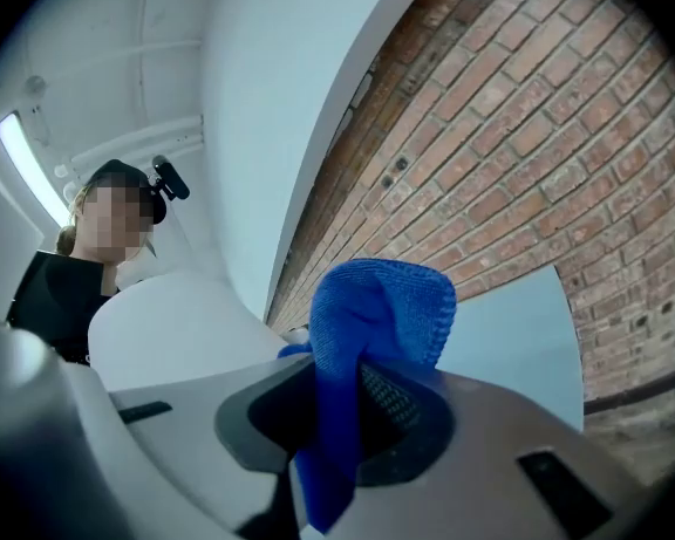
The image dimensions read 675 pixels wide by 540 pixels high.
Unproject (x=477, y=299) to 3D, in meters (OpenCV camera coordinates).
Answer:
(0.424, 0.089, 0.452)

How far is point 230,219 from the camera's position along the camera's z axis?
1.470m

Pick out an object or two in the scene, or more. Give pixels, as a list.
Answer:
- blue cloth (383,309)

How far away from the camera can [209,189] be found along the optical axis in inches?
64.53

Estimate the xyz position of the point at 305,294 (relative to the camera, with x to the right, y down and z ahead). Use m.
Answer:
(-0.252, 0.193, 1.362)

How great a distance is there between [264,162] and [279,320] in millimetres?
2314

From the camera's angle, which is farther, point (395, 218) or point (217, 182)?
point (217, 182)

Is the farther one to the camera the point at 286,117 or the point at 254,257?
the point at 254,257

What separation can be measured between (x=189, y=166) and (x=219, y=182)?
79.2 centimetres

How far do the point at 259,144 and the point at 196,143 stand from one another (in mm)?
1238

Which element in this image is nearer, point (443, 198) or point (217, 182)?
point (443, 198)

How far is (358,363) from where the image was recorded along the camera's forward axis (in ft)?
0.302

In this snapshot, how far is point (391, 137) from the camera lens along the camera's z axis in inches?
16.72

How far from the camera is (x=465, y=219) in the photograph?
1.313 ft

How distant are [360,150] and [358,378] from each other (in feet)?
2.032

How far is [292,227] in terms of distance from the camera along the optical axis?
88.8cm

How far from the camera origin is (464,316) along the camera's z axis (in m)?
0.438

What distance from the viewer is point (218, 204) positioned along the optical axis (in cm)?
156.6
